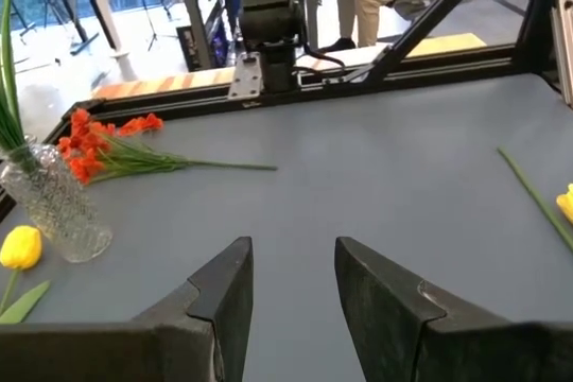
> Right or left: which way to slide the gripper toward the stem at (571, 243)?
Right
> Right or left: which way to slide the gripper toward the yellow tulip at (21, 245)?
Left
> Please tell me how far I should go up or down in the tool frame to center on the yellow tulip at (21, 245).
11.3 cm down
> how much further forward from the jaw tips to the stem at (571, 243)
Around 15.8 cm
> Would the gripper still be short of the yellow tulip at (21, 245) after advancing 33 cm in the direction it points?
Nope
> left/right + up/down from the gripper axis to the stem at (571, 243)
24.8 cm right and 8.1 cm down
